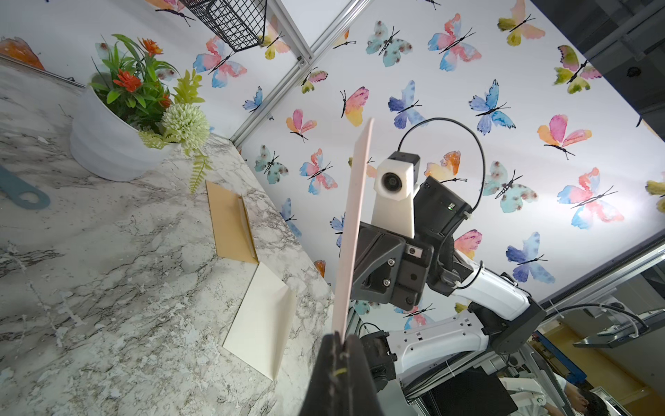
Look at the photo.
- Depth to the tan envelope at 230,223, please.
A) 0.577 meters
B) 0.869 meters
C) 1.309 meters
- A)
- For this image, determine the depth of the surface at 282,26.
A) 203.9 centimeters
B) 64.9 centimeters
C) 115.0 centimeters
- B)
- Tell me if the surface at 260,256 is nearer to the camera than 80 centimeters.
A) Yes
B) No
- A)
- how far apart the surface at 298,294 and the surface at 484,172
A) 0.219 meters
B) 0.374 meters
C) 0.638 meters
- C)
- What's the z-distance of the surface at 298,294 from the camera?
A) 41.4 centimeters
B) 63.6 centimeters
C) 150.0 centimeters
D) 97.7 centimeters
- B)
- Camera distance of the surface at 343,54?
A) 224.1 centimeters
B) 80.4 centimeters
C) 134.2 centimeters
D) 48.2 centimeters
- B)
